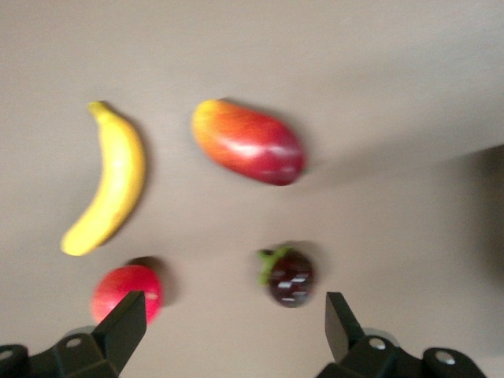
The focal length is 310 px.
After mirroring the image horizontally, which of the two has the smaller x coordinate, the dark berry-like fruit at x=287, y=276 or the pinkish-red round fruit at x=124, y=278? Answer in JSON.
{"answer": "the dark berry-like fruit"}
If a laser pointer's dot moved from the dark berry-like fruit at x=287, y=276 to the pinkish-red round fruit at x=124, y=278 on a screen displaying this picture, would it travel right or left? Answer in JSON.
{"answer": "left"}
